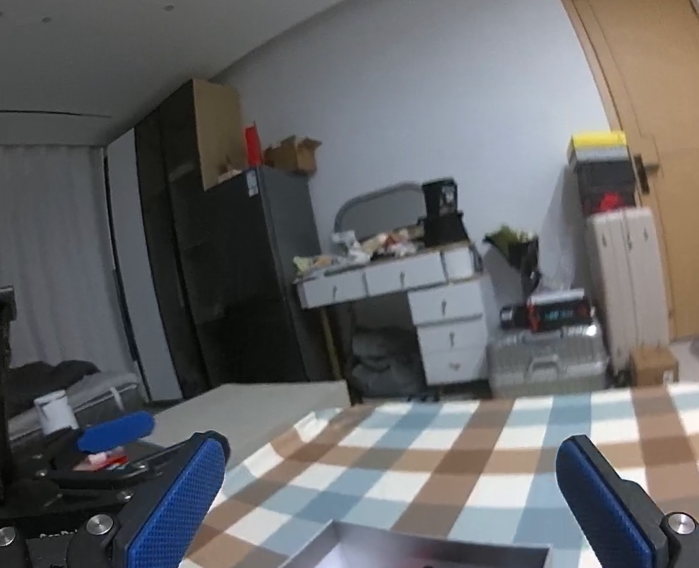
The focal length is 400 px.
### Need the camera-distance difference: the point at column 133, row 67 minus the point at column 432, row 541. (in m)
1.95 m

### Give me the range from the camera to the point at column 506, row 314. (in m)
1.56 m

### Depth of the point at column 381, row 16 minus depth of the point at column 121, row 475 (m)?
2.07 m

